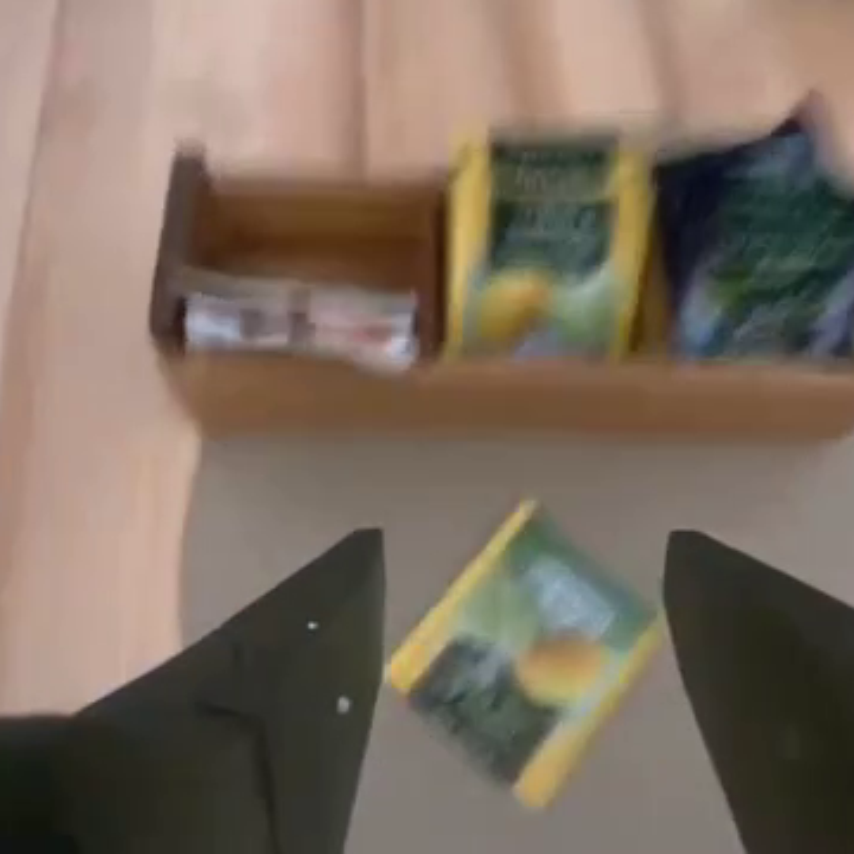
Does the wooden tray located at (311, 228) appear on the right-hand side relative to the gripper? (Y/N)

N

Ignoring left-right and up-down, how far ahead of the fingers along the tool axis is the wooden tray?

19.1 centimetres

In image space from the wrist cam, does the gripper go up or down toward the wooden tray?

up

